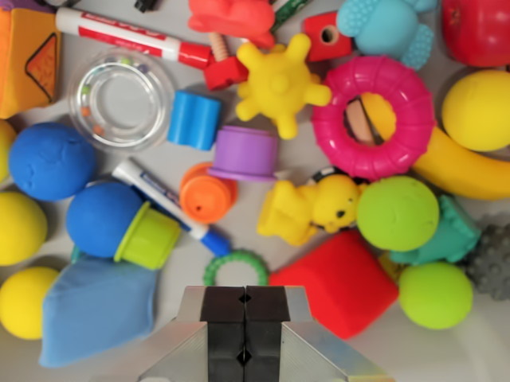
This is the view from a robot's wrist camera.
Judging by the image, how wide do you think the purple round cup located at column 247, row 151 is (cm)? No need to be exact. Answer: 5
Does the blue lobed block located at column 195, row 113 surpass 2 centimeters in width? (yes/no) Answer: yes
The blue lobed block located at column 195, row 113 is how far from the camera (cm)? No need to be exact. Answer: 31
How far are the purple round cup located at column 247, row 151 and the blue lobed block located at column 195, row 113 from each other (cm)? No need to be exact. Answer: 5
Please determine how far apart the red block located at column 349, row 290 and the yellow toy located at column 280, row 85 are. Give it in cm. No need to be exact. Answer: 17
